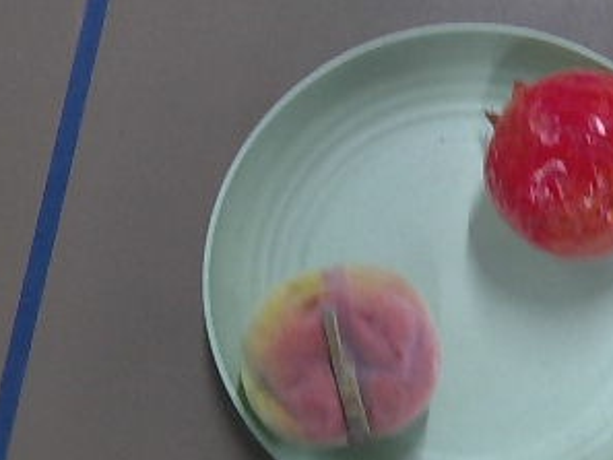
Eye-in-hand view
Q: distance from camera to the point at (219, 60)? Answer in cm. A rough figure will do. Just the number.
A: 47
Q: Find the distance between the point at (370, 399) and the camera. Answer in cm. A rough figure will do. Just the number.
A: 36
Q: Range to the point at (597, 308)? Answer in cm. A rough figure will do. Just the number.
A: 41
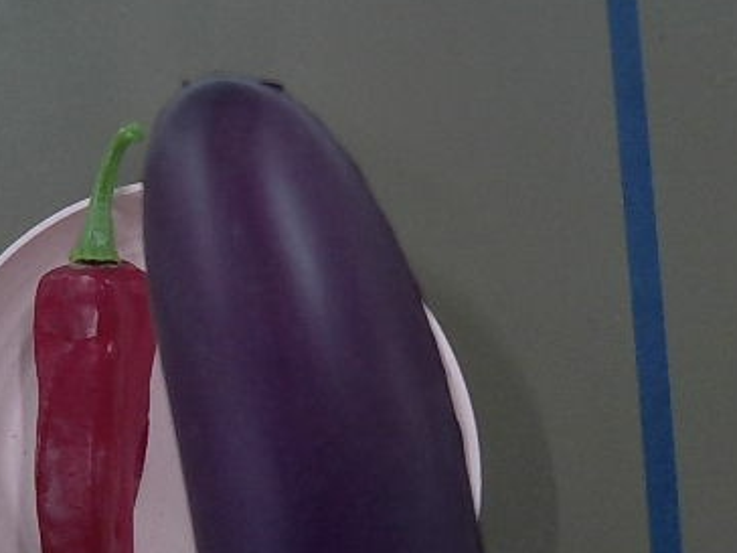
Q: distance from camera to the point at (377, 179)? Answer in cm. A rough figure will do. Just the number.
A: 35
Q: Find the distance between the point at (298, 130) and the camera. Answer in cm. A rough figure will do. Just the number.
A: 17
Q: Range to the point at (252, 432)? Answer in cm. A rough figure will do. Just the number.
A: 12
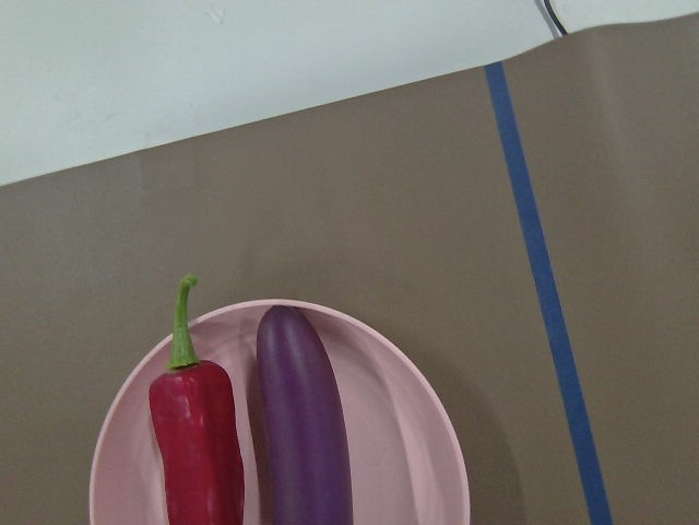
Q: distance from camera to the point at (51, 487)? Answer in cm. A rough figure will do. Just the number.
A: 31
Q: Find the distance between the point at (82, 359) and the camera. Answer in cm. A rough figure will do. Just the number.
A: 32
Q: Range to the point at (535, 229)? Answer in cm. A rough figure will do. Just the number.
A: 28
